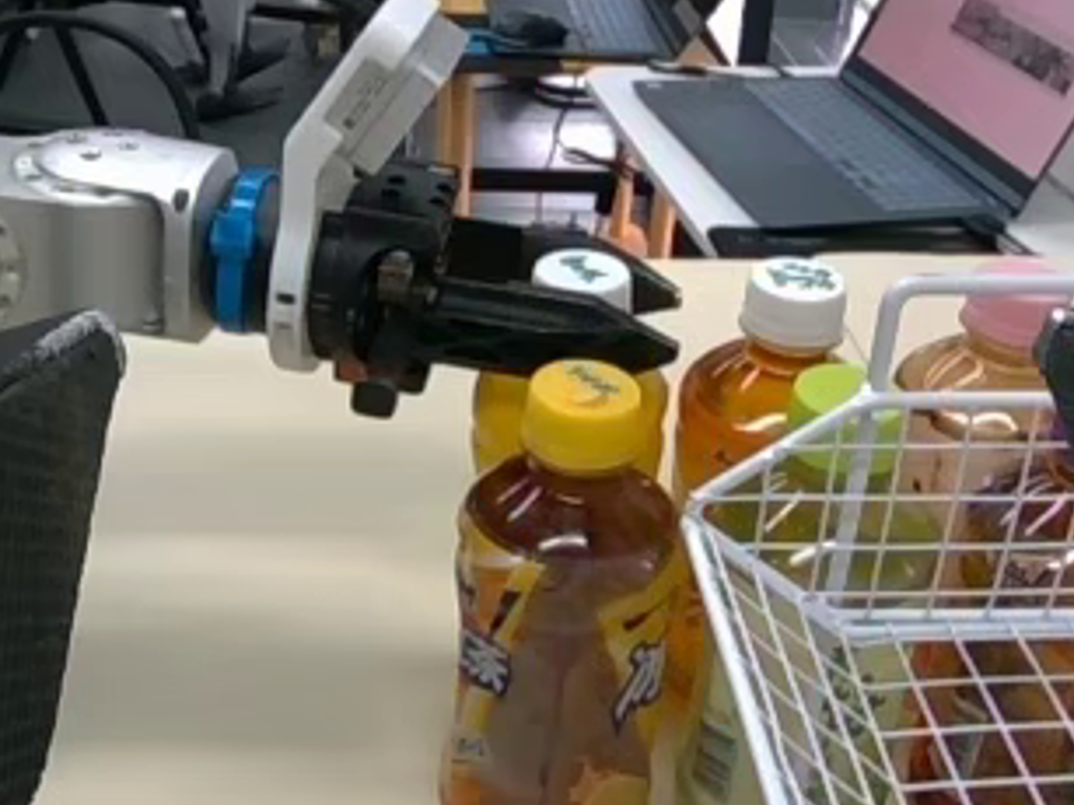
1. xyz of the laptop relative to the camera, in cm, axes x right, y forward, z up.
(44.5, 116.4, 17.8)
